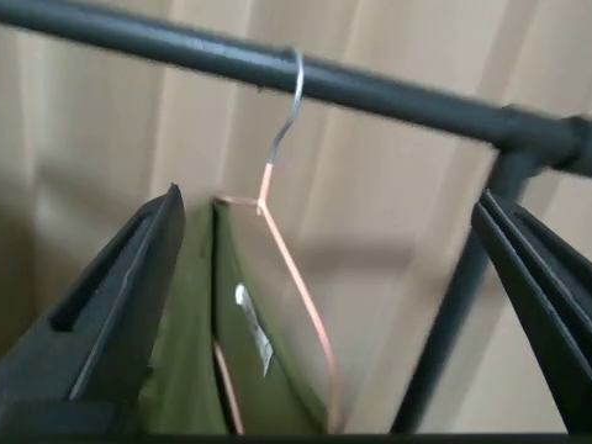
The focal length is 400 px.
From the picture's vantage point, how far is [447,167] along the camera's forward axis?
1.769 feet

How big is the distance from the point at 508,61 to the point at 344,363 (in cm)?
49.9

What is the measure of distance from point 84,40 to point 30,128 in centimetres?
32.5

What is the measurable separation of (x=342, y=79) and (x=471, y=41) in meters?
0.32

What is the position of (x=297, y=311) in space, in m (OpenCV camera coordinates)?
(0.003, 0.141, 0.627)

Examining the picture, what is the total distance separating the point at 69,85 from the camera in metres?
0.48

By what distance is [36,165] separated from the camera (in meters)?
0.51

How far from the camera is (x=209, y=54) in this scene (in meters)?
0.24

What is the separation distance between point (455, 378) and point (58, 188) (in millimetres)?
704

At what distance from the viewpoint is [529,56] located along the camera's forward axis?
0.49 meters

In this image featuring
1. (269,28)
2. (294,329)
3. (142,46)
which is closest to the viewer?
(142,46)

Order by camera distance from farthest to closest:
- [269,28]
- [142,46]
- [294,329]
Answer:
1. [294,329]
2. [269,28]
3. [142,46]

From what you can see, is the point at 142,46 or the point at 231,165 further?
the point at 231,165

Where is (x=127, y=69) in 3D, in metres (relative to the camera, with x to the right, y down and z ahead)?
(-0.201, -0.182, 0.480)

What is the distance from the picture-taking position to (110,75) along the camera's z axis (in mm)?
480

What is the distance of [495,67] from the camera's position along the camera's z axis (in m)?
0.49

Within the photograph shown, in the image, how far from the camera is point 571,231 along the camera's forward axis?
593mm

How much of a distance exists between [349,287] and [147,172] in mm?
334

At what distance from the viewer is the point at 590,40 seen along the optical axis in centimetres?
48.1

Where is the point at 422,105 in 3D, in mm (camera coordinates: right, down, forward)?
(81, -74, 253)

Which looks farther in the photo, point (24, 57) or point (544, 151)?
point (24, 57)

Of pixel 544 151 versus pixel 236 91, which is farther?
pixel 236 91

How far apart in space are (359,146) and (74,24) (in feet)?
1.21
